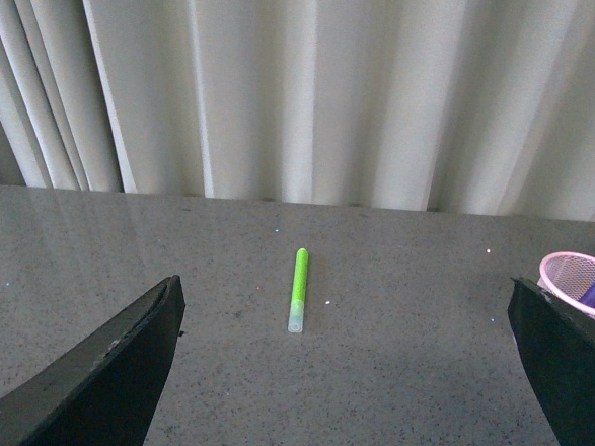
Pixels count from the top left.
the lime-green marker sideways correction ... 0.7 inches left.
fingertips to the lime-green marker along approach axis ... 9.7 inches.
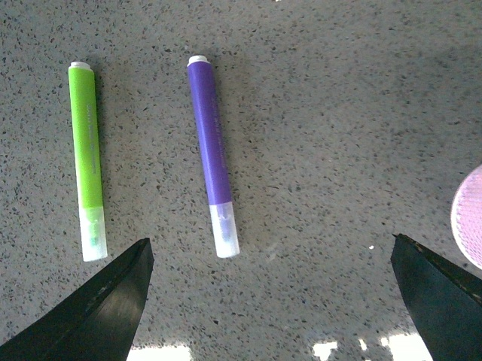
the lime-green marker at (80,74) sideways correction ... 4.5 inches left.
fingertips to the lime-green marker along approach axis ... 5.1 inches.
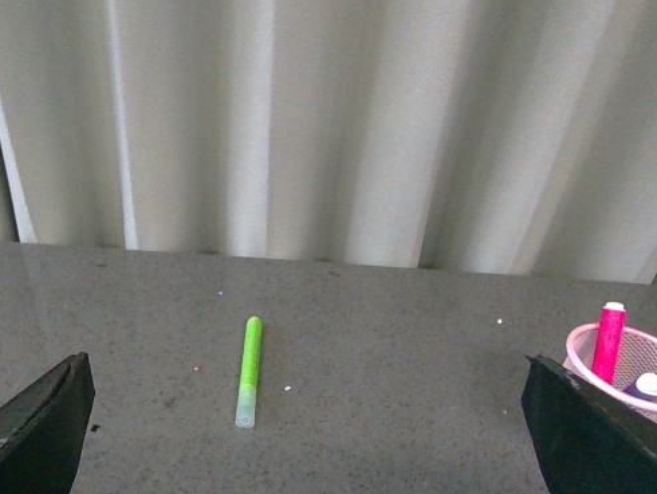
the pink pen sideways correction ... 10.2 inches right.
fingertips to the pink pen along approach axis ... 9.6 inches.
